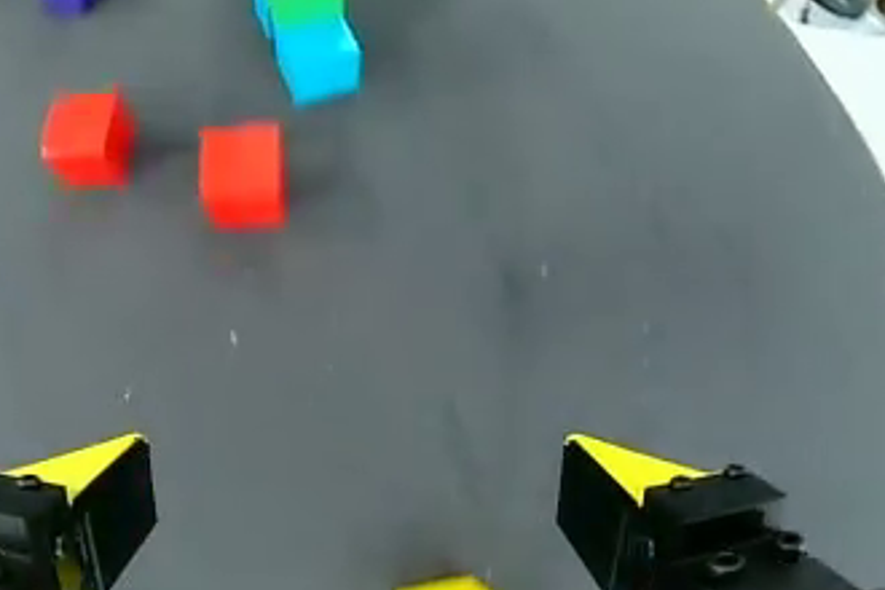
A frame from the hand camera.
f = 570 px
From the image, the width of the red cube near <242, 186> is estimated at 3.1 centimeters.
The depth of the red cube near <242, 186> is 20.2 centimeters.
